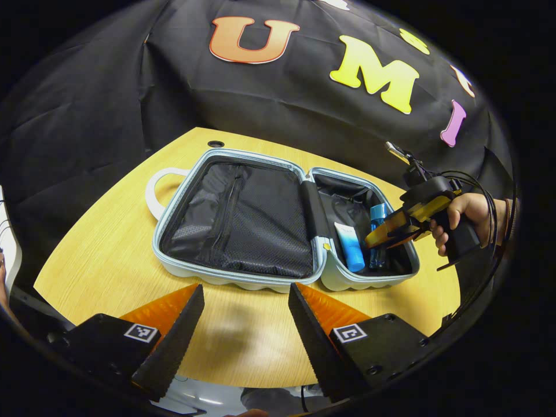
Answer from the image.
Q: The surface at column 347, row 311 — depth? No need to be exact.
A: 0.10 meters.
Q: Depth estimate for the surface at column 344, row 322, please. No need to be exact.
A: 0.08 meters.
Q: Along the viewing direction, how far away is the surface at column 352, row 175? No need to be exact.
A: 0.46 meters.
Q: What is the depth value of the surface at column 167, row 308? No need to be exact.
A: 0.09 meters.
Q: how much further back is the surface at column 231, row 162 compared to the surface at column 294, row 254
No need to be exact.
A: 0.15 meters.
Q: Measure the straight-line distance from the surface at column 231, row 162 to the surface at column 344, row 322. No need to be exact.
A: 0.39 meters.
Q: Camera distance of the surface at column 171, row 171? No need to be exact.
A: 0.29 meters.
